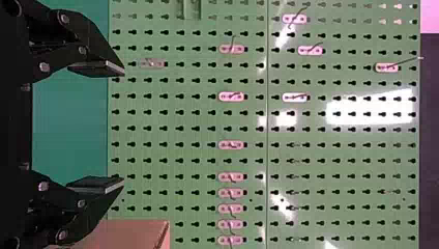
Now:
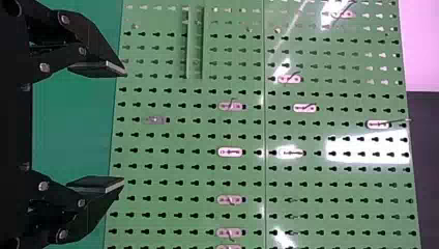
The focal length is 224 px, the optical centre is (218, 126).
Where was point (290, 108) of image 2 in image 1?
[294, 50]
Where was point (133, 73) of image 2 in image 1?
[126, 14]
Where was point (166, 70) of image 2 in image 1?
[161, 9]
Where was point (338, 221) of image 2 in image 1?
[339, 165]
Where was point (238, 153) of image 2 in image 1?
[240, 97]
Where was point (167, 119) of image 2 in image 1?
[165, 63]
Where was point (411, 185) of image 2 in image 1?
[415, 129]
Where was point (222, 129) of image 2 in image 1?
[222, 73]
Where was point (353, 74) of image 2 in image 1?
[364, 13]
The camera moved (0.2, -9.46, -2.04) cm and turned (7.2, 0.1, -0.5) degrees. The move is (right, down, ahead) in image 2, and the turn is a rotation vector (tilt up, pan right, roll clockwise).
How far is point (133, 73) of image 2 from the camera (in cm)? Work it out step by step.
Match in image 1: (126, 14)
Lens distortion: small
With the camera's turn undone = (126, 14) rotated by (-7.2, -0.1, 0.5) degrees = (131, 46)
Shift in y = 46 - 73 = -27 px
Pixels from centre = 46 - 126 = -80 px
Depth = (focal length × move down - pixels from centre × move ahead) / shift = (224 × (-9.46) - (-80) × (-2.04)) / (-27) = (-2119.04 - 163.2) / (-27) = -2282.24 / (-27) = 84.5 cm
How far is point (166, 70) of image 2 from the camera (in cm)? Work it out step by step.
Match in image 1: (161, 9)
Lens distortion: small
With the camera's turn undone = (161, 9) rotated by (-7.2, -0.1, 0.5) degrees = (165, 42)
Shift in y = 42 - 70 = -28 px
Pixels from centre = 42 - 126 = -84 px
Depth = (focal length × move down - pixels from centre × move ahead) / shift = (224 × (-9.46) - (-84) × (-2.04)) / (-28) = (-2119.04 - 171.36) / (-28) = -2290.4 / (-28) = 81.8 cm
